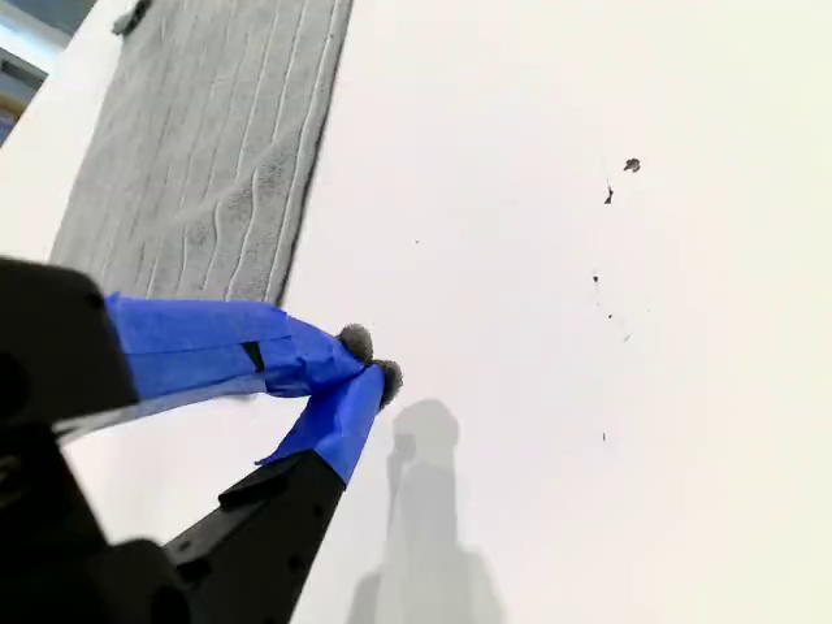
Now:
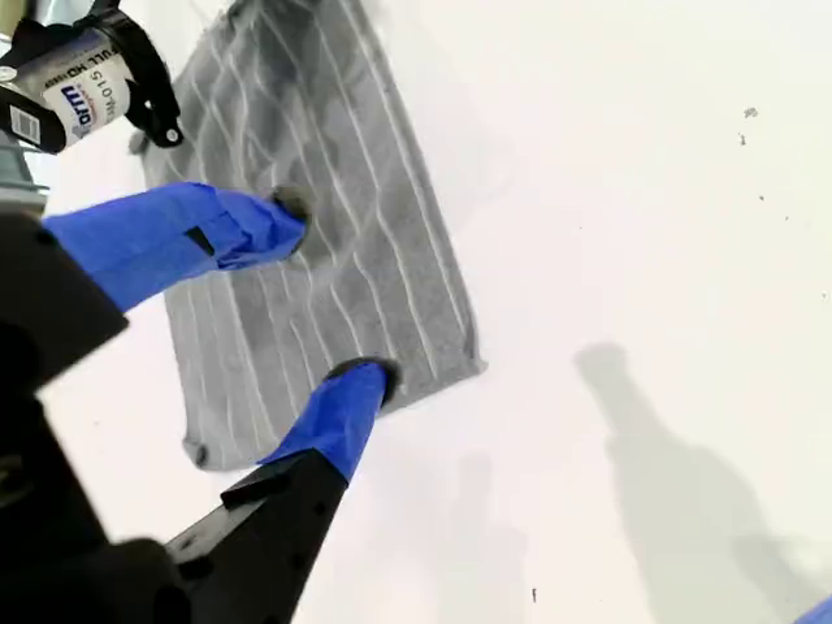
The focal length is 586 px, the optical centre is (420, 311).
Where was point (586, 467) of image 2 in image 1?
hidden
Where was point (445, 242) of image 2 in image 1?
[296, 218]
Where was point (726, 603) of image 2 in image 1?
out of view
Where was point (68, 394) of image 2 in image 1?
out of view
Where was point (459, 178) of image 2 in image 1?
[340, 155]
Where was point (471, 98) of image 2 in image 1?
[390, 74]
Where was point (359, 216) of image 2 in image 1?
[245, 161]
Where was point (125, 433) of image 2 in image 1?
out of view
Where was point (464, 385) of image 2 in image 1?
hidden
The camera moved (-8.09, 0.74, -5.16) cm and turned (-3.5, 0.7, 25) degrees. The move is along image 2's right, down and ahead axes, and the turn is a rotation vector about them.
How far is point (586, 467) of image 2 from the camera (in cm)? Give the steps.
Match in image 1: hidden, so can't triangulate
Depth by eye: about 24.1 cm
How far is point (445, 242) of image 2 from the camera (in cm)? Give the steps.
Match in image 1: (296, 218)
Lens distortion: small
Corrected for the turn = (296, 218) rotated by (3.5, -0.7, -25) degrees = (252, 245)
Parallax in x = 252 - 445 = -193 px
Pixels from centre = 252 - 420 = -168 px
Depth = (focal length * move right - pixels from centre * move ahead) / parallax = (586 * (-8.09) - (-168) * (-5.16)) / (-193) = (-4740.74 - 866.88) / (-193) = -5607.62 / (-193) = 29.1 cm
